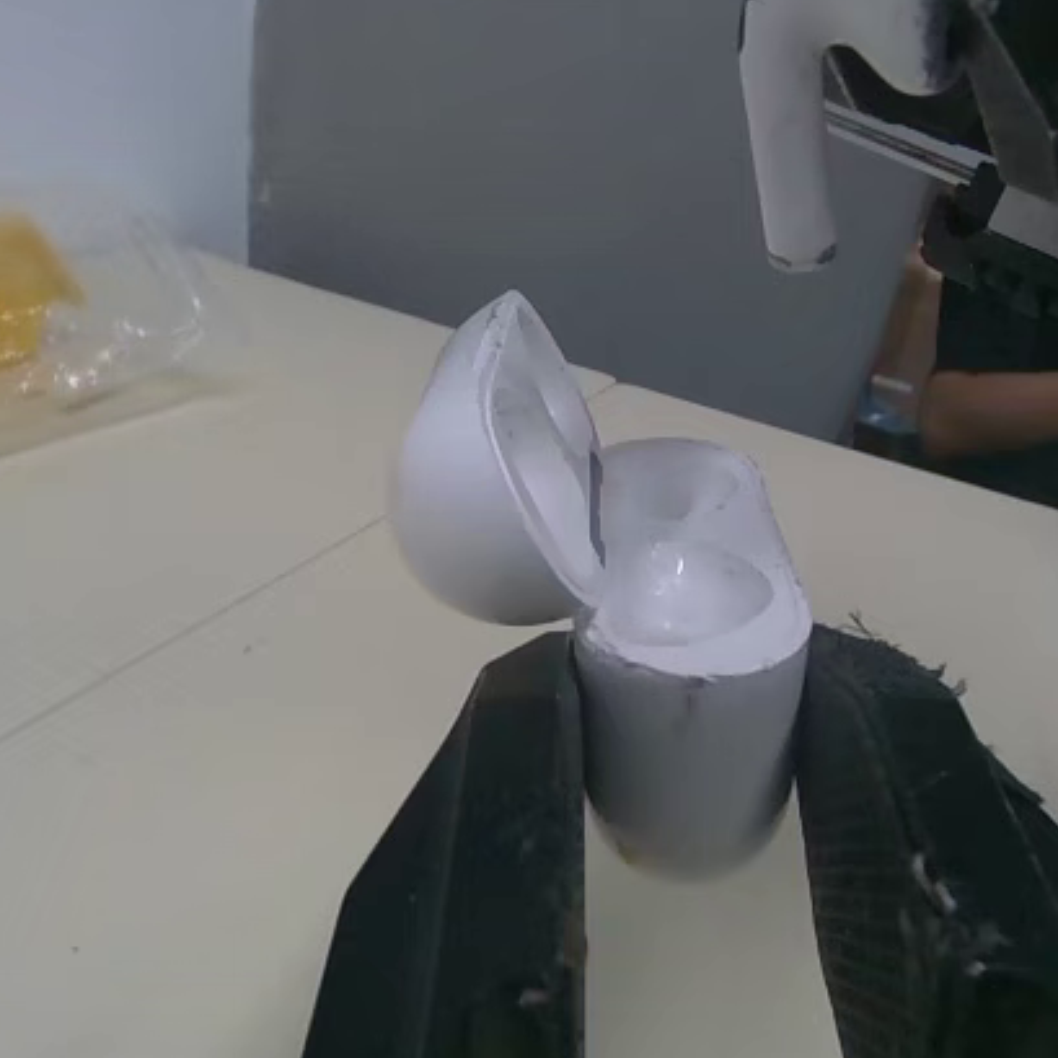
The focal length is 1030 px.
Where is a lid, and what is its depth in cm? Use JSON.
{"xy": [497, 464], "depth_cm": 8.4}
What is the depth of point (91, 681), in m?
0.323
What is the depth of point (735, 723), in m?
0.083
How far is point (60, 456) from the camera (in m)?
0.462
